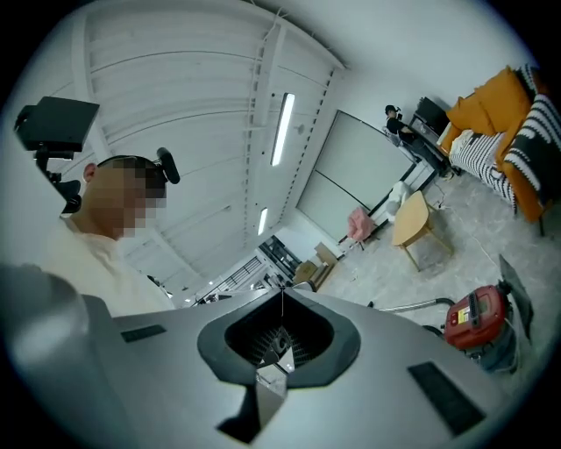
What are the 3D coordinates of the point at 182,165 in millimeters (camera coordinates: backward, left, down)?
(-1457, 1299, -820)

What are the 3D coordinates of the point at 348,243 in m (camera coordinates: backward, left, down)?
(-3.889, -2.151, 0.530)

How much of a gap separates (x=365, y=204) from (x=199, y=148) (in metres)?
3.931

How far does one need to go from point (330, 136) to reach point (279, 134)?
6.656 ft

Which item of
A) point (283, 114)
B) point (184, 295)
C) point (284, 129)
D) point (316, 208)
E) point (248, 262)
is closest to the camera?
point (283, 114)

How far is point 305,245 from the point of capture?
565.9 centimetres

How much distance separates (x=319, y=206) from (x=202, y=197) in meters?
3.558

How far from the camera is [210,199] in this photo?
2.246 m

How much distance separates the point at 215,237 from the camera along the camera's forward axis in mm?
3033

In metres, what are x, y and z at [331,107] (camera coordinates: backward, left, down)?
(-2.396, -1.223, -2.808)

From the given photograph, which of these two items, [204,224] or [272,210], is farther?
[272,210]

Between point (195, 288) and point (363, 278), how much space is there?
439.9cm

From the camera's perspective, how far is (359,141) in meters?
2.614

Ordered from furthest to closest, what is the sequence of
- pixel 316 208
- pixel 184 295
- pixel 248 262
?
pixel 248 262 > pixel 316 208 > pixel 184 295

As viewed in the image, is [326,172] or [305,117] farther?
[326,172]

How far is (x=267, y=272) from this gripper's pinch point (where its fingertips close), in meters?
5.996

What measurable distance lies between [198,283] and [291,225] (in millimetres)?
4050

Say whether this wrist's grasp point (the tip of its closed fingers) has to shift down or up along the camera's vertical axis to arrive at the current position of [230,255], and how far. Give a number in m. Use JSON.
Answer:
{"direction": "down", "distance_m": 0.917}

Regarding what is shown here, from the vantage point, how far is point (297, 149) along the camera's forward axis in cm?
316.6

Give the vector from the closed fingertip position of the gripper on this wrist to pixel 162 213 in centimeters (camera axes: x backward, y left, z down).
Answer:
(-151.7, 176.4, -24.9)

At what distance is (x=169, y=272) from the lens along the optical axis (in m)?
2.344

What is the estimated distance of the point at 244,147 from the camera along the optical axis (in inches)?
80.32

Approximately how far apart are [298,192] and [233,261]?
11.177ft

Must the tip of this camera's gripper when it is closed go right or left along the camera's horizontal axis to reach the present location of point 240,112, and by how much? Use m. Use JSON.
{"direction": "left", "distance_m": 0.552}

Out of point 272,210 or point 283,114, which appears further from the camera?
point 272,210

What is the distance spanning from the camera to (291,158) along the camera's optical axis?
3.218 m

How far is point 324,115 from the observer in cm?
261.0
